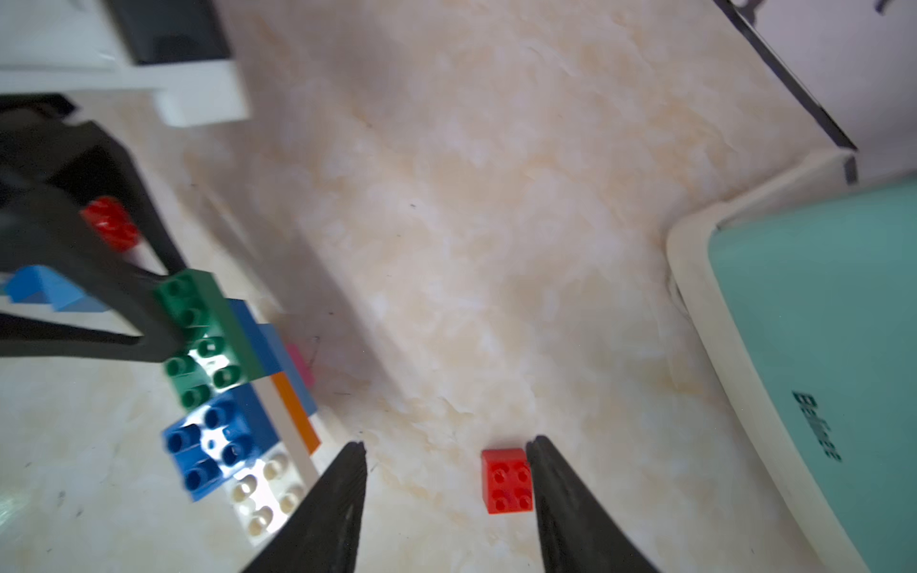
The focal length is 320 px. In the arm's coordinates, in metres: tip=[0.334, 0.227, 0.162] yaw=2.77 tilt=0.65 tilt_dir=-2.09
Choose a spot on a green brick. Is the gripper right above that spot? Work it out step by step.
Green brick: pixel (218, 363)
Going straight down, the gripper lands at: (427, 387)
Gap right in the picture ≈ -0.108 m
Gap up in the picture ≈ 0.021 m
Picture right, in the arm's axes = (cos(yaw), sin(yaw)) = (cos(2.77), sin(2.77)) = (-0.932, 0.363)
Picture up, in the arm's axes = (-sin(yaw), cos(yaw)) = (-0.363, -0.932)
Move = gap right · picture right + gap up · picture up = -0.108 · (-0.932, 0.363) + 0.021 · (-0.363, -0.932) = (0.093, -0.059) m
Goal = tip + move = (0.334, 0.227) + (0.093, -0.059) = (0.427, 0.168) m
Distance to move = √(0.093² + (-0.059)²) = 0.110 m
Lined up (within 0.02 m)? 0.110 ≥ 0.02, so no
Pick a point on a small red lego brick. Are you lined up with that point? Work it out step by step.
Small red lego brick: pixel (504, 464)
Going straight down, the gripper lands at: (427, 387)
Gap right in the picture ≈ 0.053 m
Gap up in the picture ≈ -0.046 m
Picture right, in the arm's axes = (cos(yaw), sin(yaw)) = (cos(2.77), sin(2.77)) = (-0.932, 0.363)
Picture up, in the arm's axes = (-sin(yaw), cos(yaw)) = (-0.363, -0.932)
Move = gap right · picture right + gap up · picture up = 0.053 · (-0.932, 0.363) + (-0.046) · (-0.363, -0.932) = (-0.033, 0.062) m
Goal = tip + move = (0.334, 0.227) + (-0.033, 0.062) = (0.301, 0.289) m
Distance to move = √((-0.033)² + 0.062²) = 0.070 m
Lined up (within 0.02 m)? 0.070 ≥ 0.02, so no
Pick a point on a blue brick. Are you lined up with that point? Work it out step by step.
Blue brick: pixel (227, 432)
Going straight down, the gripper lands at: (427, 387)
Gap right in the picture ≈ -0.093 m
Gap up in the picture ≈ -0.006 m
Picture right, in the arm's axes = (cos(yaw), sin(yaw)) = (cos(2.77), sin(2.77)) = (-0.932, 0.363)
Picture up, in the arm's axes = (-sin(yaw), cos(yaw)) = (-0.363, -0.932)
Move = gap right · picture right + gap up · picture up = -0.093 · (-0.932, 0.363) + (-0.006) · (-0.363, -0.932) = (0.089, -0.028) m
Goal = tip + move = (0.334, 0.227) + (0.089, -0.028) = (0.423, 0.199) m
Distance to move = √(0.089² + (-0.028)²) = 0.093 m
Lined up (within 0.02 m)? 0.093 ≥ 0.02, so no
